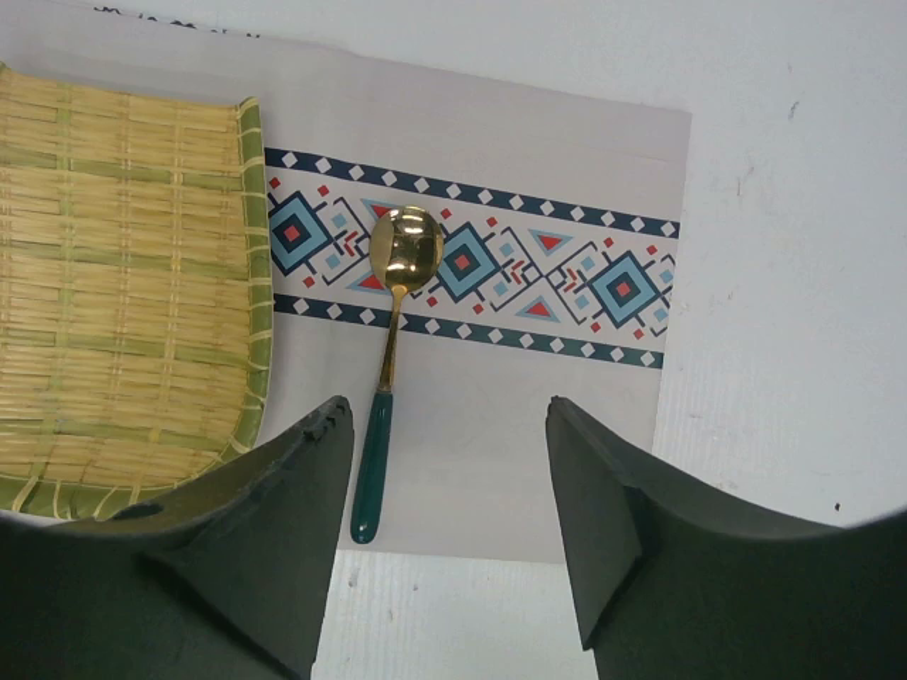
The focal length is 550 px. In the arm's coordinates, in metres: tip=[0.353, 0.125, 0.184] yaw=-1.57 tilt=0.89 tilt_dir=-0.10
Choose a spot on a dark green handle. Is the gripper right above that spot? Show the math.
Dark green handle: at (370, 485)
Going straight down, the gripper lands at: (419, 376)
Offset right in the picture ≈ -0.028 m
Offset up in the picture ≈ -0.060 m
Picture right, in the arm's axes = (cos(yaw), sin(yaw)) = (cos(-1.57), sin(-1.57)) = (0.001, -1.000)
Picture up, in the arm's axes = (-sin(yaw), cos(yaw)) = (1.000, 0.001)
Move = offset right · picture right + offset up · picture up = -0.028 · (0.001, -1.000) + (-0.060) · (1.000, 0.001) = (-0.060, 0.028) m
Goal = tip + move = (0.353, 0.125) + (-0.060, 0.028) = (0.293, 0.153) m
Length of the move = √((-0.060)² + 0.028²) = 0.066 m
Lined up (within 0.02 m)? 0.066 ≥ 0.02, so no
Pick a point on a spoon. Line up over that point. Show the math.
Spoon: at (407, 240)
Going straight down, the gripper lands at: (419, 376)
Offset right in the picture ≈ -0.008 m
Offset up in the picture ≈ 0.072 m
Picture right, in the arm's axes = (cos(yaw), sin(yaw)) = (cos(-1.57), sin(-1.57)) = (0.001, -1.000)
Picture up, in the arm's axes = (-sin(yaw), cos(yaw)) = (1.000, 0.001)
Move = offset right · picture right + offset up · picture up = -0.008 · (0.001, -1.000) + 0.072 · (1.000, 0.001) = (0.072, 0.008) m
Goal = tip + move = (0.353, 0.125) + (0.072, 0.008) = (0.425, 0.133) m
Length of the move = √(0.072² + 0.008²) = 0.072 m
Lined up already (within 0.02 m)? 0.072 ≥ 0.02, so no
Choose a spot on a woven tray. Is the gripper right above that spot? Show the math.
Woven tray: at (136, 262)
Going straight down, the gripper lands at: (419, 376)
Offset right in the picture ≈ -0.148 m
Offset up in the picture ≈ 0.060 m
Picture right, in the arm's axes = (cos(yaw), sin(yaw)) = (cos(-1.57), sin(-1.57)) = (0.001, -1.000)
Picture up, in the arm's axes = (-sin(yaw), cos(yaw)) = (1.000, 0.001)
Move = offset right · picture right + offset up · picture up = -0.148 · (0.001, -1.000) + 0.060 · (1.000, 0.001) = (0.060, 0.148) m
Goal = tip + move = (0.353, 0.125) + (0.060, 0.148) = (0.413, 0.273) m
Length of the move = √(0.060² + 0.148²) = 0.160 m
Lined up (within 0.02 m)? 0.160 ≥ 0.02, so no
